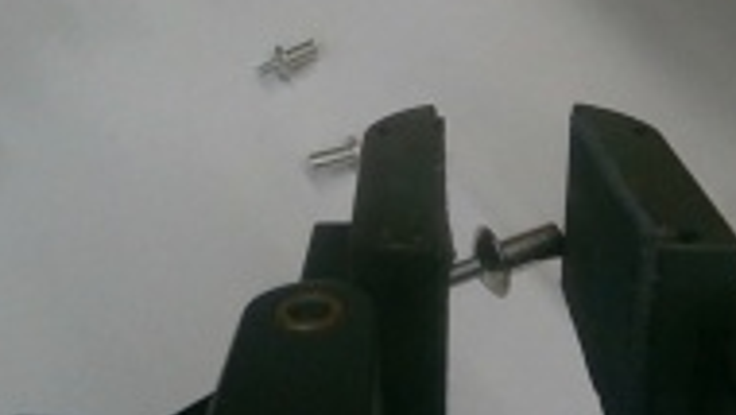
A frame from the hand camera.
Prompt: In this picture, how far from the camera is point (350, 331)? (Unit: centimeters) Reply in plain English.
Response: Approximately 7.1 cm.

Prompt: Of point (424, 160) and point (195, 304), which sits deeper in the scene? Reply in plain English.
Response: Point (195, 304) is further.

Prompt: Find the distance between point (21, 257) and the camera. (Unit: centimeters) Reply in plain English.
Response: Depth: 22.4 cm.

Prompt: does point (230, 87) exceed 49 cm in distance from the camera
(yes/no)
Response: no

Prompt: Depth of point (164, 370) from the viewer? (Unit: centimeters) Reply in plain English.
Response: Estimated at 20.9 cm.

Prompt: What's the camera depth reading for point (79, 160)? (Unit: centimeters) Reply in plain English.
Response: It's roughly 23.0 cm from the lens.

